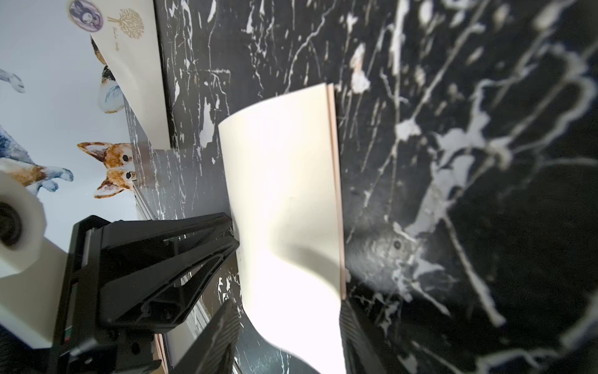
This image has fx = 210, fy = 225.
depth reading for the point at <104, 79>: 51.2 cm.
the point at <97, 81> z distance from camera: 50.5 cm.
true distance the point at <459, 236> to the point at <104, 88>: 72.7 cm.
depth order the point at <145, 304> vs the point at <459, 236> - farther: The point at <145, 304>.
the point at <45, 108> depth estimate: 46.2 cm.
